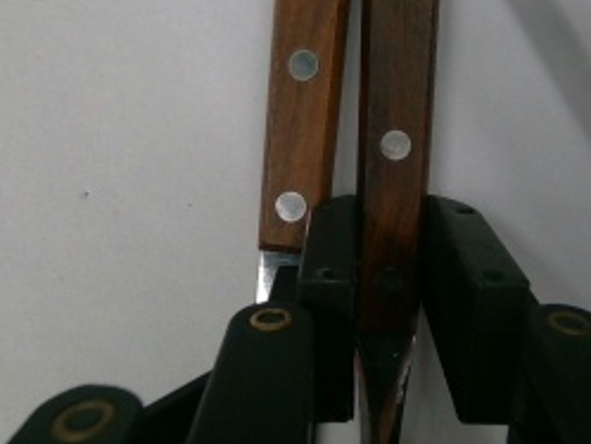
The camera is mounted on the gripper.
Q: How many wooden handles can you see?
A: Two
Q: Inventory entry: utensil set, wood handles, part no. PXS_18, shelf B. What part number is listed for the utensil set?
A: The utensil set is listed as part number PXS_18.
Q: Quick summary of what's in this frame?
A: A black gripper is closing around one of two wooden-handled metal utensils that lie side by side on a pale surface.
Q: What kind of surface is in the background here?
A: Plain, light grey-white surface
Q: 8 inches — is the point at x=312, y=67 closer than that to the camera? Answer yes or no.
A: yes
